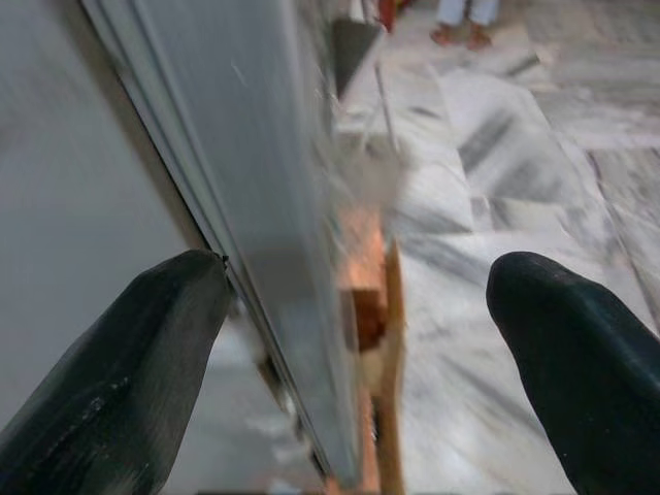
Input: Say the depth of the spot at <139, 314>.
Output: 6.9 centimeters.
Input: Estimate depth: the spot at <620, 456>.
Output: 6.1 centimeters.
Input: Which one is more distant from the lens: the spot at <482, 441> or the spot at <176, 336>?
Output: The spot at <482, 441>.
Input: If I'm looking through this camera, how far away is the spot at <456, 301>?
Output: 94.0 centimeters.
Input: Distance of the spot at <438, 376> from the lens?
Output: 84.6 centimeters.
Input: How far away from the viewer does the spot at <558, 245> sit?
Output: 101.2 centimeters.
